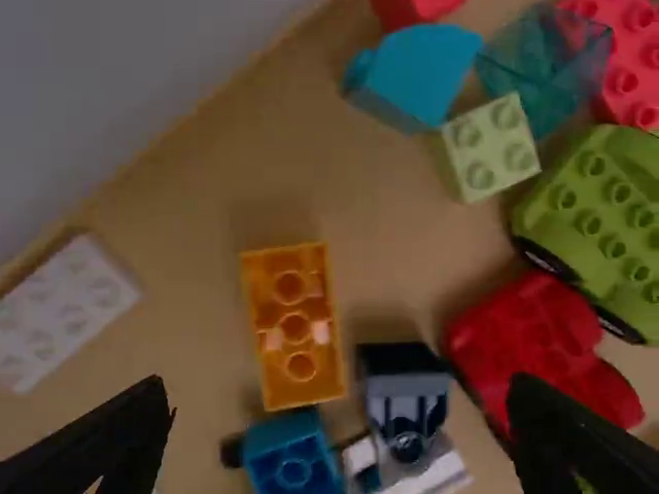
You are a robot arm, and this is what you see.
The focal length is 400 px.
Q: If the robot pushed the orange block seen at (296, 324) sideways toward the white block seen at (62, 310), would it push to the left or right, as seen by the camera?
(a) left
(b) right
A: a
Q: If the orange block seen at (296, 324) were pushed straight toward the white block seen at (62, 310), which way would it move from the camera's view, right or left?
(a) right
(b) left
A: b
